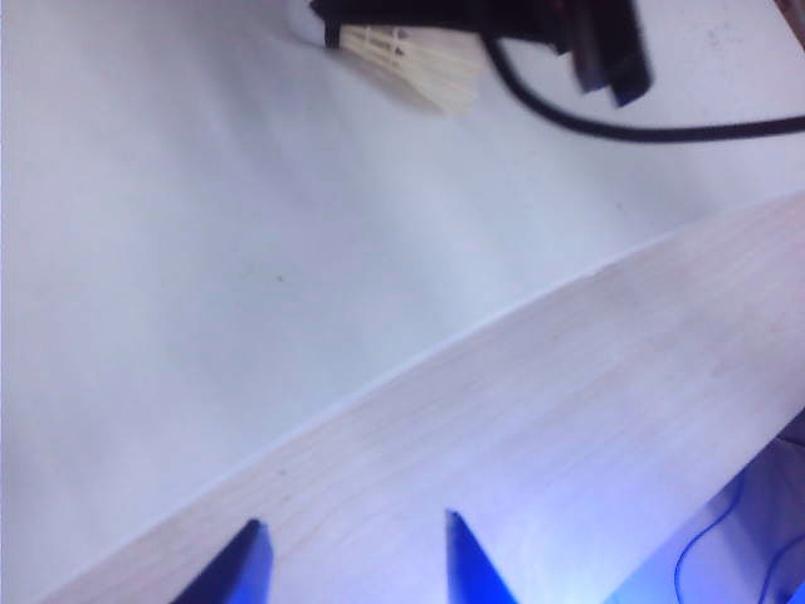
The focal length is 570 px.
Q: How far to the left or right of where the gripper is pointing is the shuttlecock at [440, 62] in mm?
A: Should be 21mm right.
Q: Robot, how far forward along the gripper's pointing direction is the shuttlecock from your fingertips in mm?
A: Something like 240mm.
